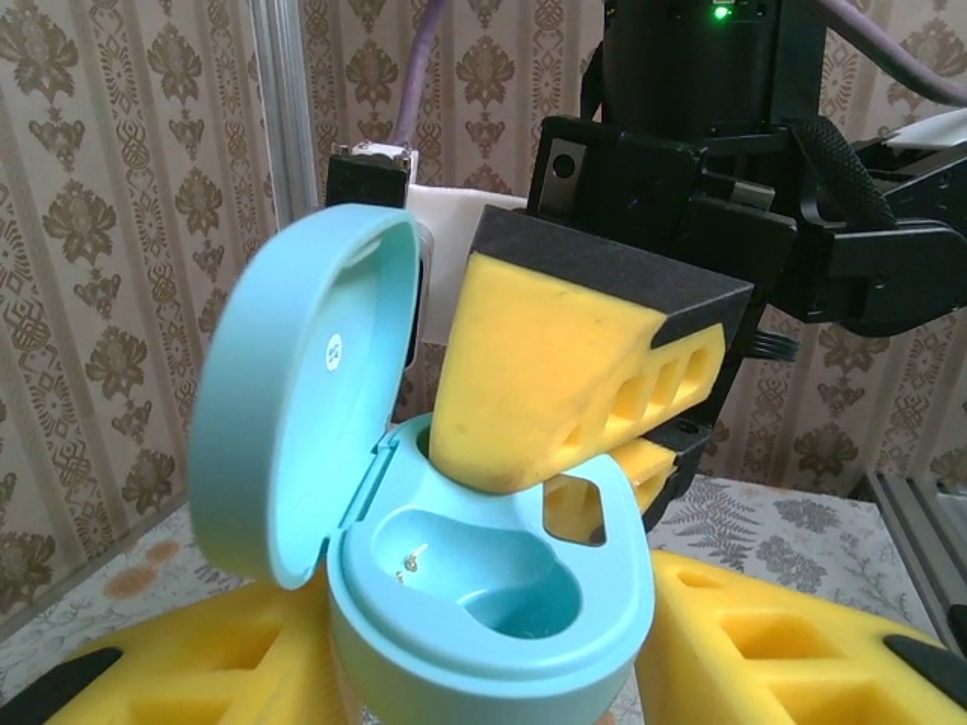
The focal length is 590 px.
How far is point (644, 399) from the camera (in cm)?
9.8
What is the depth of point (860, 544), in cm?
56.5
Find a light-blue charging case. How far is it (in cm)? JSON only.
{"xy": [532, 600], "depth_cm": 7.3}
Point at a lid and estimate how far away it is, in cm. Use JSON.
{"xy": [280, 385], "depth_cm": 5.4}
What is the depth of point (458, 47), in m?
0.654
